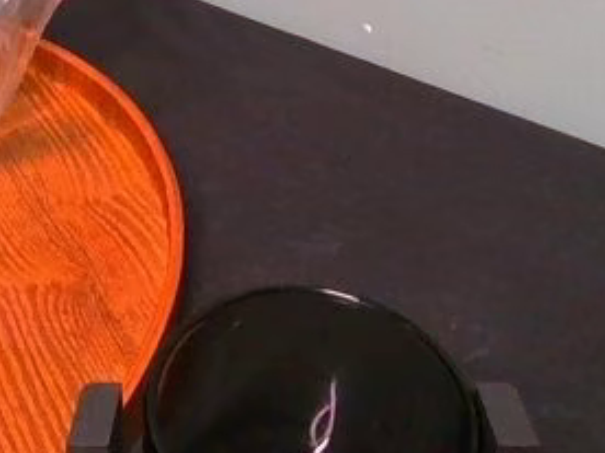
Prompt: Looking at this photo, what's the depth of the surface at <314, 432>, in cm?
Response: 20.7 cm

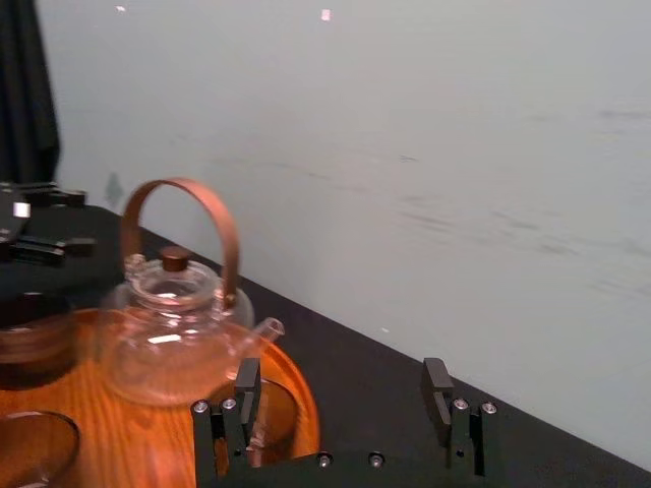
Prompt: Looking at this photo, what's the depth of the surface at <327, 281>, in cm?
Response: 52.9 cm

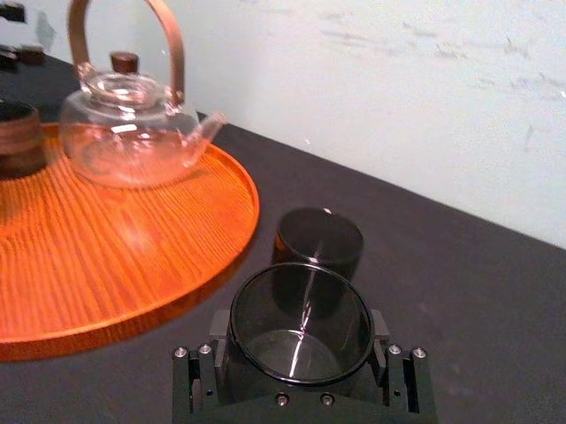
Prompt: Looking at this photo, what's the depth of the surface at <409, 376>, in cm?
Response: 14.9 cm

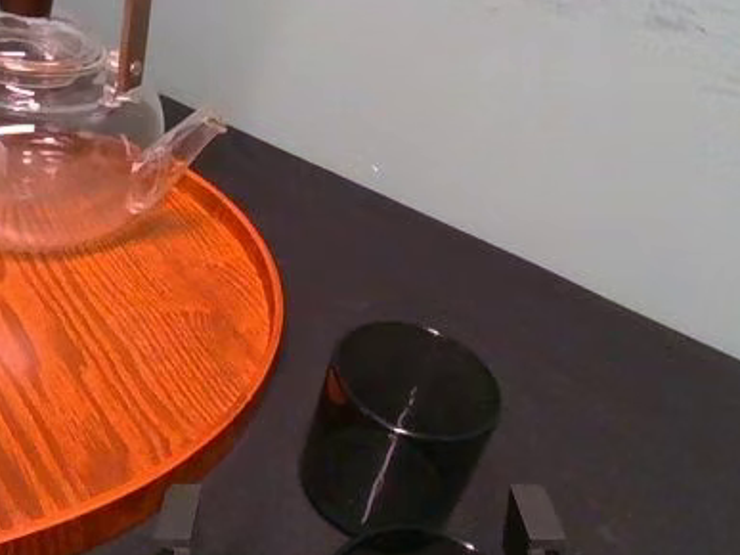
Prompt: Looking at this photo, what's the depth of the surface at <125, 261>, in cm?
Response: 38.3 cm

